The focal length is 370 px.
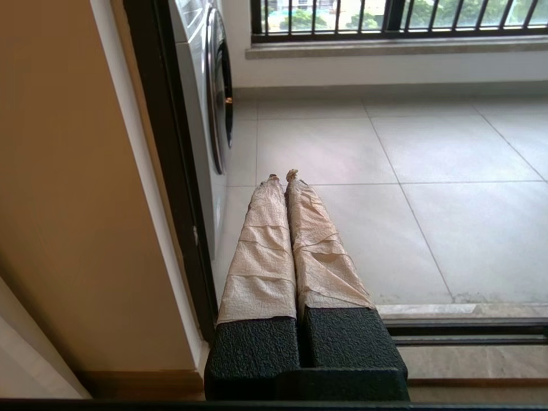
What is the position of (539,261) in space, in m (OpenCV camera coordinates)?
(0.928, 0.196, 1.363)

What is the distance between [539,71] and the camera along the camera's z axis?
7.524 feet

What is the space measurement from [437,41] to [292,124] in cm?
98.1

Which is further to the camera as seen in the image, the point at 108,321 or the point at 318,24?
the point at 318,24

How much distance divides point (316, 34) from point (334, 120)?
2.009 ft

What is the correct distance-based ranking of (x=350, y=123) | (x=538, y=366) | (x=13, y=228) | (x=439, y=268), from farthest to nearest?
(x=350, y=123)
(x=439, y=268)
(x=538, y=366)
(x=13, y=228)

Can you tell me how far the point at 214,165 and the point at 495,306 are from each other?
979 millimetres

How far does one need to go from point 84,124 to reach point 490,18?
98.71 inches

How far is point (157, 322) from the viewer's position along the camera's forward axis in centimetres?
85.5

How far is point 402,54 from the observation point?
7.346 feet

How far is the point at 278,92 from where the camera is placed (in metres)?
2.411

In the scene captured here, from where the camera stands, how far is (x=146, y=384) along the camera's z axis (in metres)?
1.068

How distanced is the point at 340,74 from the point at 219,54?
1270 millimetres

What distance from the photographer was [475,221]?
1.522 metres

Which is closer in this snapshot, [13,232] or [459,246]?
[13,232]

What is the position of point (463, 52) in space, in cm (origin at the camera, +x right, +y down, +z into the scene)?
(109.0, -88.4, 223.2)

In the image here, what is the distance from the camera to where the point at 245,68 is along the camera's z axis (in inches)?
90.88

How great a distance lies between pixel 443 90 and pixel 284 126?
1.045 m

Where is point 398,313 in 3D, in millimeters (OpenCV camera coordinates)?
(376, 328, 1155)

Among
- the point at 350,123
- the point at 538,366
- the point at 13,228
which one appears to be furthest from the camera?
the point at 350,123

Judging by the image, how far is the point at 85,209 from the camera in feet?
2.072

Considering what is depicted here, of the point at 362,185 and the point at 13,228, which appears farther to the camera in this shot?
the point at 362,185

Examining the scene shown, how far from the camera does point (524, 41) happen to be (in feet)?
7.356
